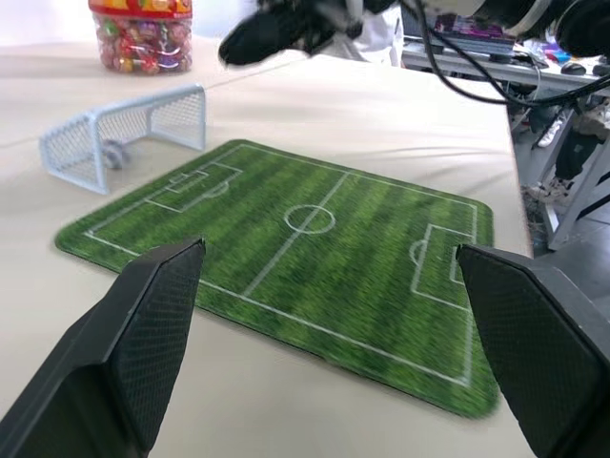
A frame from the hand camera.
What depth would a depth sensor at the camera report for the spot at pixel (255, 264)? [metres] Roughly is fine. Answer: 0.21
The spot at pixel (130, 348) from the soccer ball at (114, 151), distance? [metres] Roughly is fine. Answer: 0.28
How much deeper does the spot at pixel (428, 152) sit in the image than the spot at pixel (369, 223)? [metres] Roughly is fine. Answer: 0.13
